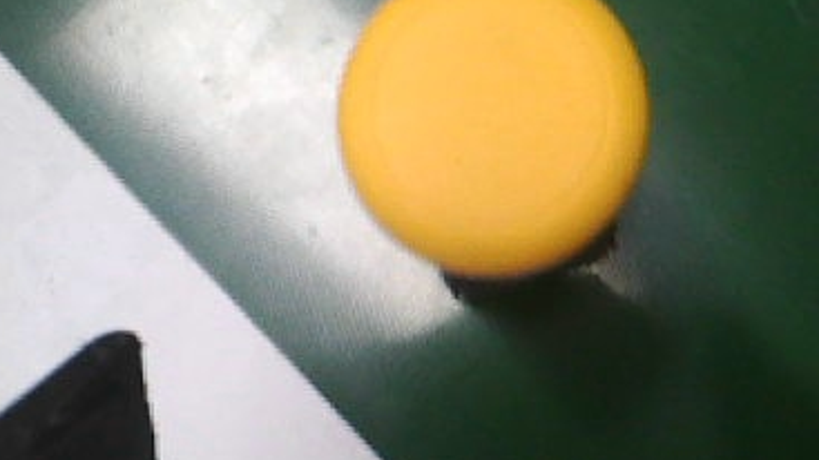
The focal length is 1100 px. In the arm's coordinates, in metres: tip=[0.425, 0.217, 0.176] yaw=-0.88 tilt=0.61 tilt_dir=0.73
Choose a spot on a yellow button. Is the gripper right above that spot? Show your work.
Yellow button: at (492, 88)
Spot straight below the gripper: (530, 401)
Offset right in the image ≈ -0.002 m
Offset up in the image ≈ 0.032 m
Image right, in the arm's axes = (cos(yaw), sin(yaw)) = (cos(-0.88), sin(-0.88)) = (0.637, -0.771)
Image up, in the arm's axes = (-sin(yaw), cos(yaw)) = (0.771, 0.637)
Move = offset right · image right + offset up · image up = -0.002 · (0.637, -0.771) + 0.032 · (0.771, 0.637) = (0.023, 0.022) m
Goal = tip + move = (0.425, 0.217) + (0.023, 0.022) = (0.448, 0.239) m
Length of the move = √(0.023² + 0.022²) = 0.032 m
Lined up (within 0.02 m)? 0.032 ≥ 0.02, so no
